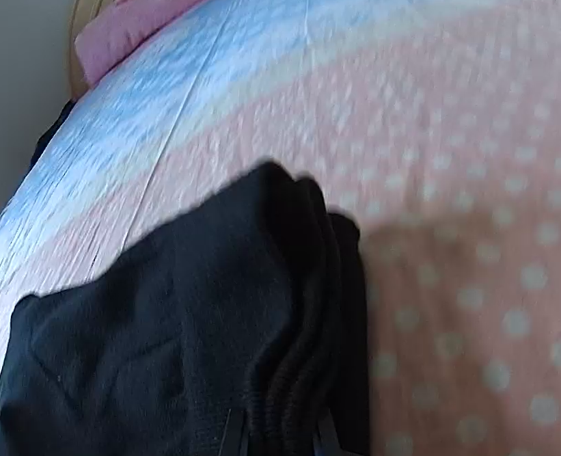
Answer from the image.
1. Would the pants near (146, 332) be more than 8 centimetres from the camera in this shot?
Yes.
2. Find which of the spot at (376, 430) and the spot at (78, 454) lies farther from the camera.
The spot at (78, 454).
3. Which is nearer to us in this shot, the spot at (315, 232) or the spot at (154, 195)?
The spot at (315, 232).
